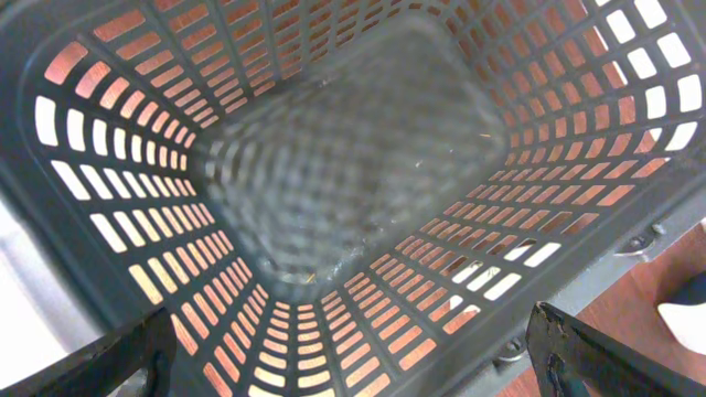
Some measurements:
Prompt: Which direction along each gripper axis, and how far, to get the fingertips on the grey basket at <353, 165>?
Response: Left by 1 millimeter / down by 85 millimeters / forward by 343 millimeters

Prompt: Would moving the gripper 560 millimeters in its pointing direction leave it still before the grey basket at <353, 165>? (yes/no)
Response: No

